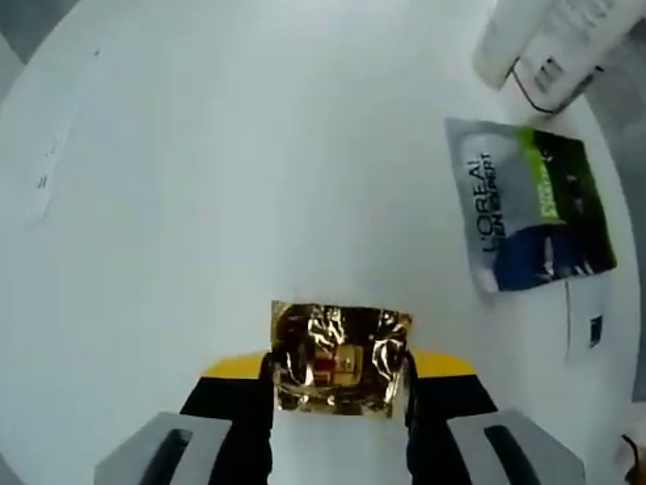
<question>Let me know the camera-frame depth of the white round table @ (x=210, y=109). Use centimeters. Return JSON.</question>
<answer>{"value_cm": 17.2}</answer>
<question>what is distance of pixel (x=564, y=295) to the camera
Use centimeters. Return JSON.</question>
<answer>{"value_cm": 13.6}</answer>
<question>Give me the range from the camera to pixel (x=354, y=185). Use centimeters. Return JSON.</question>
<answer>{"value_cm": 15.5}</answer>
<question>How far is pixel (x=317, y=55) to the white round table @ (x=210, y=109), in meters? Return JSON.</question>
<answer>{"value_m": 0.092}</answer>
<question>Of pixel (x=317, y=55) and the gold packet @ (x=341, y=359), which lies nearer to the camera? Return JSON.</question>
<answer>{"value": "gold packet @ (x=341, y=359)"}</answer>
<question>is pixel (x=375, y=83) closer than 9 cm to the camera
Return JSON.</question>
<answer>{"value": false}</answer>
